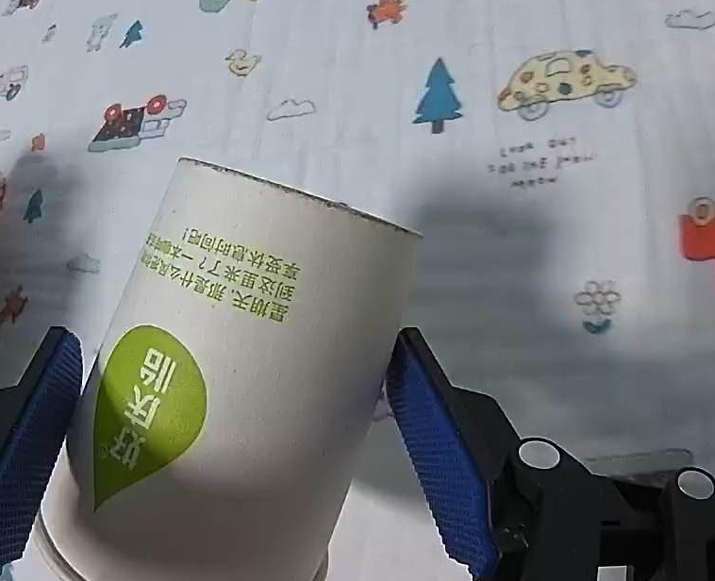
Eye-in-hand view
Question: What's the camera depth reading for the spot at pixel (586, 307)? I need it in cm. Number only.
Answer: 16.5

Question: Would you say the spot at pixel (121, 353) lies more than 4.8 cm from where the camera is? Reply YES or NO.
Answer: YES

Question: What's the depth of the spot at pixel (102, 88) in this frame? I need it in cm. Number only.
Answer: 27.4

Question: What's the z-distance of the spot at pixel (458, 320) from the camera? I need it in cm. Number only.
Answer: 17.9

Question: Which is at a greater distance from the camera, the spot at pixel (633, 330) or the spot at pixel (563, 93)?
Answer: spot at pixel (563, 93)

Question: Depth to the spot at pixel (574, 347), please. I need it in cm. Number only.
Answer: 16.4

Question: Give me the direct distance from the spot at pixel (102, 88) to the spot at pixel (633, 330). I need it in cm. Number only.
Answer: 27.4

